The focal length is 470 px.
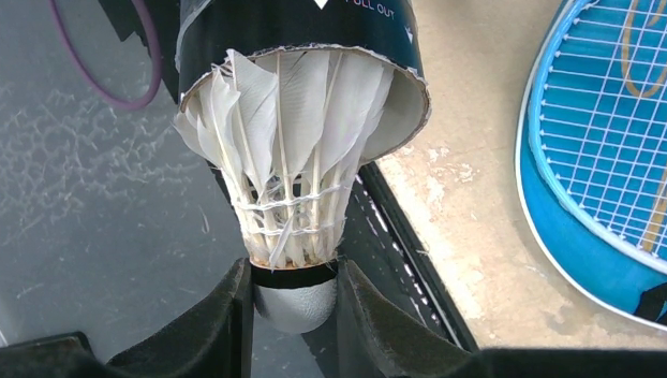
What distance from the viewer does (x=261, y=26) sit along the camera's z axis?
0.106 meters

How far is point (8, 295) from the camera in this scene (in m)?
0.518

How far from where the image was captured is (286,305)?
0.422 feet

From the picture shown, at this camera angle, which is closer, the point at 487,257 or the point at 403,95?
the point at 403,95

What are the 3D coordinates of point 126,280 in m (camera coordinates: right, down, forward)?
(-0.208, 0.091, 0.447)

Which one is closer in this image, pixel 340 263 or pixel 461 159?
pixel 340 263

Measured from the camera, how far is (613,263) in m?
0.288

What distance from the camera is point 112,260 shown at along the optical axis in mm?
447

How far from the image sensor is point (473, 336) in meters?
0.348

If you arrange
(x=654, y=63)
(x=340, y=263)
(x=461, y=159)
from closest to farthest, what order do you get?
(x=340, y=263) < (x=654, y=63) < (x=461, y=159)

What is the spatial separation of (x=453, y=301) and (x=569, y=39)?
0.188 meters

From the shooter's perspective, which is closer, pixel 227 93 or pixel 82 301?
pixel 227 93

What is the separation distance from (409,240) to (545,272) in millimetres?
94

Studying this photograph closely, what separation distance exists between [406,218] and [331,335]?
0.117 meters

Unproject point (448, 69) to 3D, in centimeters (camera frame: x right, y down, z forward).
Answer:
(7.5, -7.8, 31.8)

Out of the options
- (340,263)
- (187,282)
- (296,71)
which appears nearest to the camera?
(296,71)

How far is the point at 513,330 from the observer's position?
0.337 metres

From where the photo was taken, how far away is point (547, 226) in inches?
11.73

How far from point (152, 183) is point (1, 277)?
0.897ft

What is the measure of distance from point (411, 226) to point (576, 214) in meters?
0.108

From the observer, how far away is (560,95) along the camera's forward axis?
0.928 ft

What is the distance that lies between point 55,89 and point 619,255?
47.7 centimetres

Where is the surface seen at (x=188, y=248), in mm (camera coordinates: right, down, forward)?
(-132, 54, 412)
